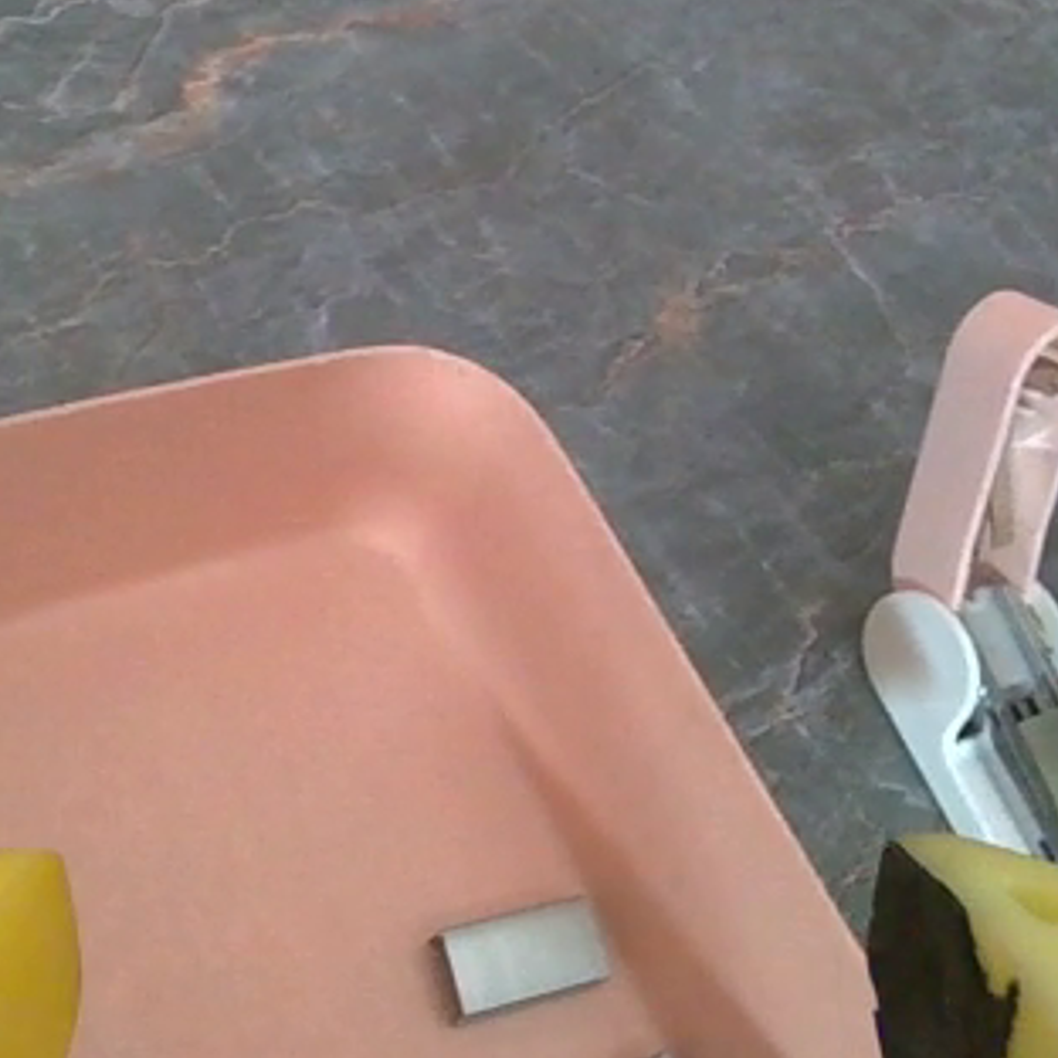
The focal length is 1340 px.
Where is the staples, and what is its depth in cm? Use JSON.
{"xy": [523, 957], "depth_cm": 19.6}
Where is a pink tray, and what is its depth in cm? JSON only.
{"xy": [66, 720], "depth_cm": 19.7}
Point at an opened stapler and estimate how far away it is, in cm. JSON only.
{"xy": [985, 517], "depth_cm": 23.7}
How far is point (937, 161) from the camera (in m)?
0.37
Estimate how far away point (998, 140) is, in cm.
38.3
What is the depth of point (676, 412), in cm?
27.8
